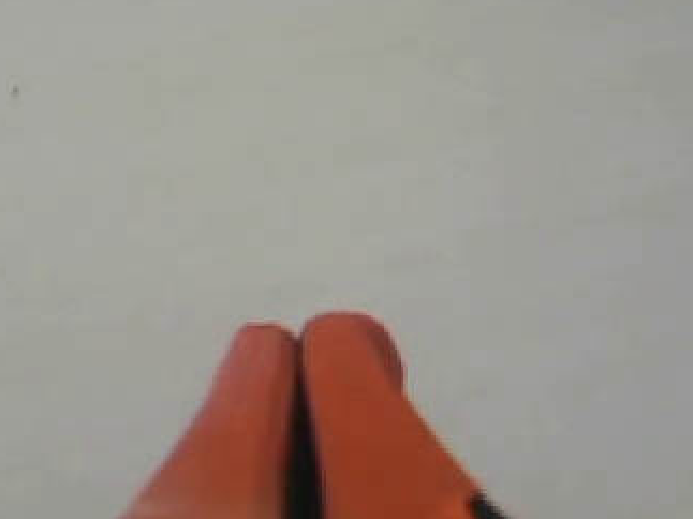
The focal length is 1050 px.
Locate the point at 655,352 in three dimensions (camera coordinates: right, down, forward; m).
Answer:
(0.101, 0.029, 0.360)

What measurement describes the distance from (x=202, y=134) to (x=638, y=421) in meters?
0.23

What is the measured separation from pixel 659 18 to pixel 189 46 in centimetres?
23.4

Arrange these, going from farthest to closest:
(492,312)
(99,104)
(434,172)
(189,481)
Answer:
(99,104)
(434,172)
(492,312)
(189,481)

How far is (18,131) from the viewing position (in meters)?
0.50

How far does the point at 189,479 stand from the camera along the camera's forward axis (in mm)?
86

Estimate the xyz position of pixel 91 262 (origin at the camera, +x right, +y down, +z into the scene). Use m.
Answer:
(-0.102, 0.001, 0.424)

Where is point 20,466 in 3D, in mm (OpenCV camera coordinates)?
(-106, 66, 352)

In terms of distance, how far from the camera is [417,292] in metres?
0.39

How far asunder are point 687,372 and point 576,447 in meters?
0.05

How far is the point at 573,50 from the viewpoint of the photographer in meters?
0.49

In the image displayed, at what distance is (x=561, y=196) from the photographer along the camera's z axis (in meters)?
0.42

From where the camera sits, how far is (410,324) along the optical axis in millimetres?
380

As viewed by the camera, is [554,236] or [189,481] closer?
[189,481]

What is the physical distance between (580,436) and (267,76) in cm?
24.7

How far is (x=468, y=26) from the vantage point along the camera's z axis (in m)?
0.52

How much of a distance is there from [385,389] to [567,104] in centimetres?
38.4

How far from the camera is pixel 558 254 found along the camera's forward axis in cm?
39.9

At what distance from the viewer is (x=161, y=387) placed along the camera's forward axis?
0.37 m

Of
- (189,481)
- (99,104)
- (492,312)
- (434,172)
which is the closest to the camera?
(189,481)

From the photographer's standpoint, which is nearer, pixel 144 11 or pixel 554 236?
pixel 554 236

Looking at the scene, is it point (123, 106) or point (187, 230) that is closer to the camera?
point (187, 230)

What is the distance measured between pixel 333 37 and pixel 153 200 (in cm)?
14.1
